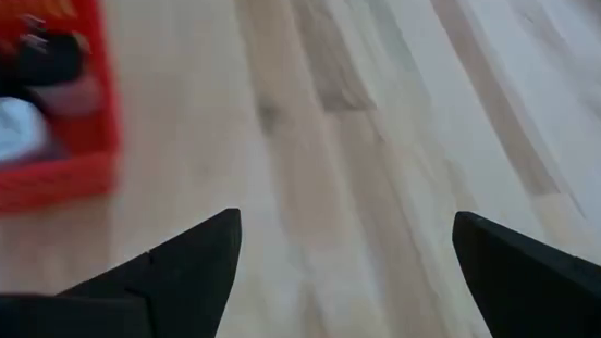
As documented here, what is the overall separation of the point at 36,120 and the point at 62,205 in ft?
0.15

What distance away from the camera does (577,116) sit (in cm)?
28.5

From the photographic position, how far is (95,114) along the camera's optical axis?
0.21 meters

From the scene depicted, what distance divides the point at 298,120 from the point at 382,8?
0.465 ft

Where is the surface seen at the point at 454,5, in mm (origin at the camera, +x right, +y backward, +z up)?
(142, -316, 151)

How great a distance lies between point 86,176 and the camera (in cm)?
15.6

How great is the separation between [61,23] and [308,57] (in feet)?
0.49

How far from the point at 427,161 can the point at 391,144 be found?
0.090ft

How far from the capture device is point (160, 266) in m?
0.07

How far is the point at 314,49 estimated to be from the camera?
263mm

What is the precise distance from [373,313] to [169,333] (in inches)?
5.78

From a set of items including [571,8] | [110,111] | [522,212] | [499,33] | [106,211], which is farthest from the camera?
[571,8]

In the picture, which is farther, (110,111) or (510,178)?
(510,178)

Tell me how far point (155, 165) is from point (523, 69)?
304mm

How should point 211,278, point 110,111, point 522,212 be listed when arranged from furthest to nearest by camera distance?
point 522,212, point 110,111, point 211,278

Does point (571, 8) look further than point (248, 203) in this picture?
Yes

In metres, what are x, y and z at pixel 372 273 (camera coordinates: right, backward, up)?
(0.041, -0.199, -0.059)

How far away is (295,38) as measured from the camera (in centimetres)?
26.4

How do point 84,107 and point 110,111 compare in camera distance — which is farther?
point 84,107

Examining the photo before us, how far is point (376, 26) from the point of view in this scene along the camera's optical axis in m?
0.28

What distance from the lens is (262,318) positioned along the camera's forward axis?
0.18 metres

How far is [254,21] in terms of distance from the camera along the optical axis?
0.26 m

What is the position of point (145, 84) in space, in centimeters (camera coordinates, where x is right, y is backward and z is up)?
(-9.7, -22.5, 5.3)
